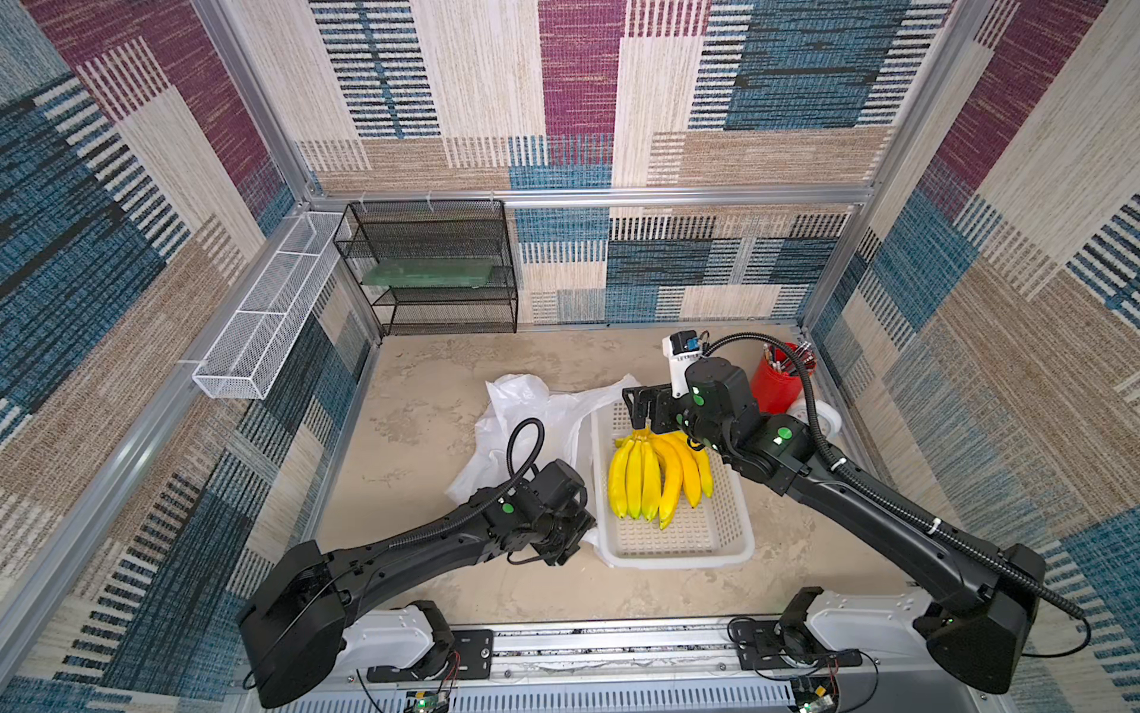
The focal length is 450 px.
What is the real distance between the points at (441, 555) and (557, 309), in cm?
82.7
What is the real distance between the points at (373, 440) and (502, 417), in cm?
32.6
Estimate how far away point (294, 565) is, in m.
0.43
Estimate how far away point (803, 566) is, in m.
0.84
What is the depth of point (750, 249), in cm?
110.1
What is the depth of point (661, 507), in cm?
84.0
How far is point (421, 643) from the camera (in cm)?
61.3
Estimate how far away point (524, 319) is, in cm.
125.1
